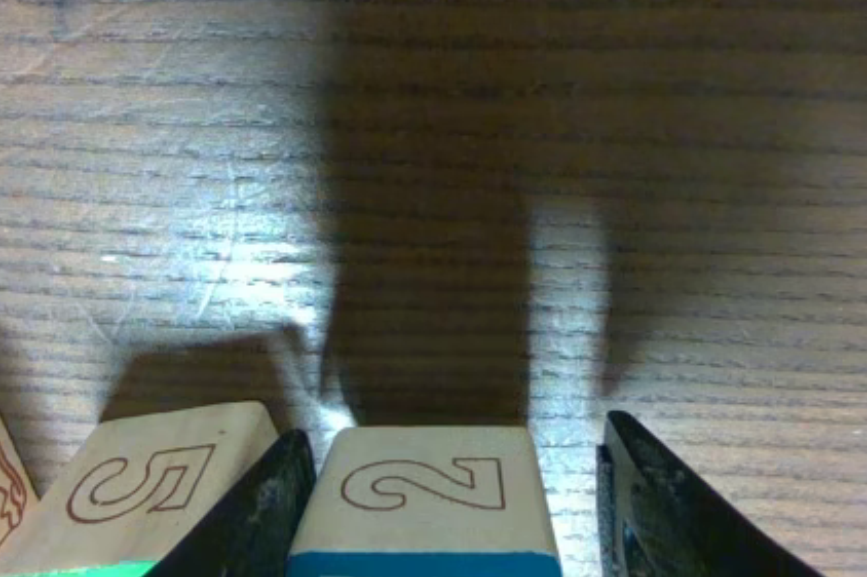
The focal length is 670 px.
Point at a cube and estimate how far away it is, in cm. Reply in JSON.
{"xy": [428, 526], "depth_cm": 8.1}
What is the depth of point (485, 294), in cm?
9.7
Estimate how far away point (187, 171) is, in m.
0.091
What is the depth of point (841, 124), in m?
0.086
